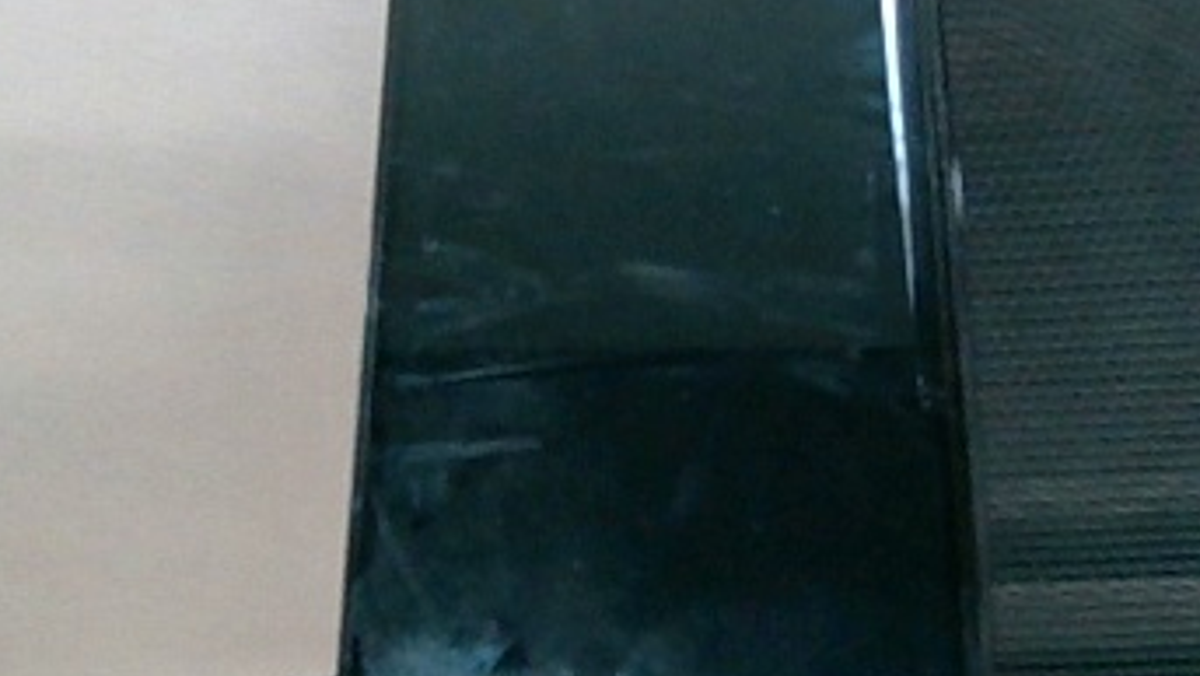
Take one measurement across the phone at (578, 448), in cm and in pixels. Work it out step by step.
True size ≈ 6.9 cm
Opposite edges: (362, 448), (963, 448)
Size in pixels = 963 − 362 = 601 px
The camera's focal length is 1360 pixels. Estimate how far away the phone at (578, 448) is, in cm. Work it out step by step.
Distance = focal length × true size ÷ size in pixels = 1360 × 6.9 ÷ 601 = 15.6 cm
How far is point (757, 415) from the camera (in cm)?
15.5
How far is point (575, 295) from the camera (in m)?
0.162
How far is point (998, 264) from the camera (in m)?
0.291
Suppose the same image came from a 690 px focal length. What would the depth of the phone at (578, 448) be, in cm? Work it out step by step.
Distance = focal length × true size ÷ size in pixels = 690 × 6.9 ÷ 601 = 7.9 cm
